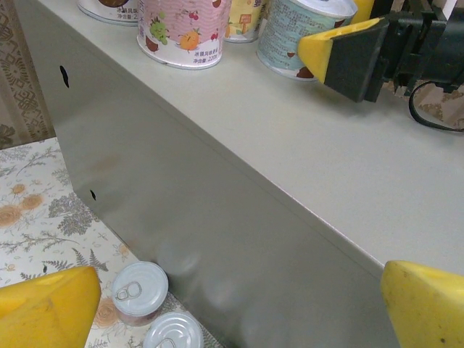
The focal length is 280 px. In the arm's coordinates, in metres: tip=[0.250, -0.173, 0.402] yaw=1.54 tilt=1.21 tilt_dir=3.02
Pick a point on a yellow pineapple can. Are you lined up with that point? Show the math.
Yellow pineapple can: pixel (247, 12)
Spot straight below the gripper: (219, 312)
Error right in the image ≈ 0.010 m
Error up in the image ≈ 0.252 m
Image right, in the arm's axes = (cos(yaw), sin(yaw)) = (cos(1.54), sin(1.54)) = (0.031, 1.000)
Image up, in the arm's axes = (-sin(yaw), cos(yaw)) = (-1.000, 0.031)
Move = error right * image right + error up * image up = 0.010 * (0.031, 1.000) + 0.252 * (-1.000, 0.031) = (-0.252, 0.018) m
Target = tip + move = (0.250, -0.173) + (-0.252, 0.018) = (-0.002, -0.155) m
Distance to move = sqrt((-0.252)^2 + 0.018^2) = 0.253 m
Lined up (within 0.02 m)? 0.253 >= 0.02, so no
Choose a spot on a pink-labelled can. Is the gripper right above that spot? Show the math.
Pink-labelled can: pixel (181, 32)
Spot straight below the gripper: (219, 312)
Error right in the image ≈ -0.043 m
Error up in the image ≈ 0.184 m
Image right, in the arm's axes = (cos(yaw), sin(yaw)) = (cos(1.54), sin(1.54)) = (0.031, 1.000)
Image up, in the arm's axes = (-sin(yaw), cos(yaw)) = (-1.000, 0.031)
Move = error right * image right + error up * image up = -0.043 * (0.031, 1.000) + 0.184 * (-1.000, 0.031) = (-0.185, -0.037) m
Target = tip + move = (0.250, -0.173) + (-0.185, -0.037) = (0.065, -0.210) m
Distance to move = sqrt((-0.185)^2 + (-0.037)^2) = 0.189 m
Lined up (within 0.02 m)? 0.189 >= 0.02, so no
